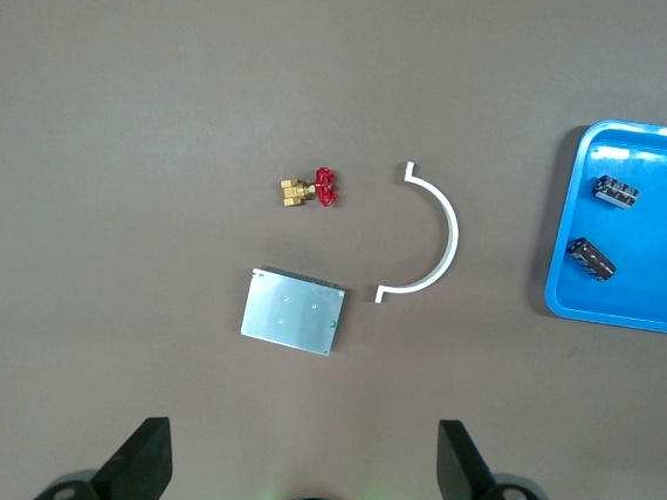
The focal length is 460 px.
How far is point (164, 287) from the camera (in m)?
0.676
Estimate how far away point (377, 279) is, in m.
0.656
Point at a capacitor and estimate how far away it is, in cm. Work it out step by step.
Location: (588, 255)
Opposite edges: (573, 241), (608, 276)
Size in pixels = √((608 - 573)² + (276 - 241)²) = 49 px
Physical size ≈ 6.6 cm
Distance from the camera = focal length · physical size / size in pixels = 460 · 6.6 / 49 = 62.0 cm
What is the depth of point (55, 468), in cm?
74.5
